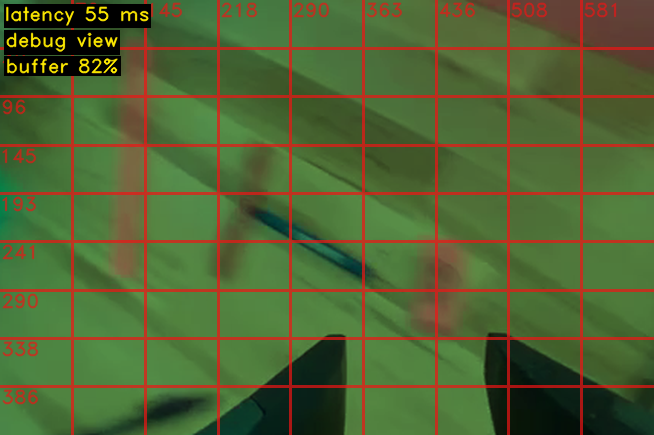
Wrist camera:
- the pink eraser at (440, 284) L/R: right
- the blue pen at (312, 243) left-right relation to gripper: left
